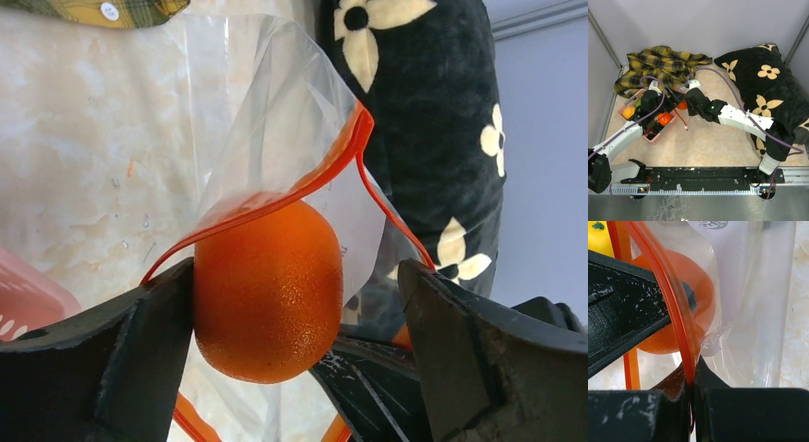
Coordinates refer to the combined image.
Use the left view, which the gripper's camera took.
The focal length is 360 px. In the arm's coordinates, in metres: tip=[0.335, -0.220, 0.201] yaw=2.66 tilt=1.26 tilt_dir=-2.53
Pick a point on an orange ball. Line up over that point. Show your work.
Orange ball: at (266, 290)
Spot straight below the gripper: (300, 267)
Error right in the picture: about -0.029 m
Error up in the picture: about -0.007 m
Picture right, in the arm's axes = (cos(yaw), sin(yaw)) = (cos(2.66), sin(2.66)) = (-0.886, 0.463)
Picture up, in the arm's axes = (-sin(yaw), cos(yaw)) = (-0.463, -0.886)
Move = error right * picture right + error up * picture up = -0.029 * (-0.886, 0.463) + (-0.007) * (-0.463, -0.886) = (0.029, -0.007) m
New position = tip + move = (0.335, -0.220) + (0.029, -0.007) = (0.364, -0.227) m
Distance to move = sqrt(0.029^2 + (-0.007)^2) = 0.030 m
Already lined up (within 0.02 m)? 0.030 >= 0.02, so no
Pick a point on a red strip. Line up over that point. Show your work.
Red strip: at (303, 189)
Spot straight below the gripper: (300, 267)
Error right in the picture: about -0.019 m
Error up in the picture: about 0.027 m
Picture right, in the arm's axes = (cos(yaw), sin(yaw)) = (cos(2.66), sin(2.66)) = (-0.886, 0.463)
Picture up, in the arm's axes = (-sin(yaw), cos(yaw)) = (-0.463, -0.886)
Move = error right * picture right + error up * picture up = -0.019 * (-0.886, 0.463) + 0.027 * (-0.463, -0.886) = (0.004, -0.033) m
New position = tip + move = (0.335, -0.220) + (0.004, -0.033) = (0.339, -0.253) m
Distance to move = sqrt(0.004^2 + (-0.033)^2) = 0.033 m
Already lined up (within 0.02 m)? 0.033 >= 0.02, so no
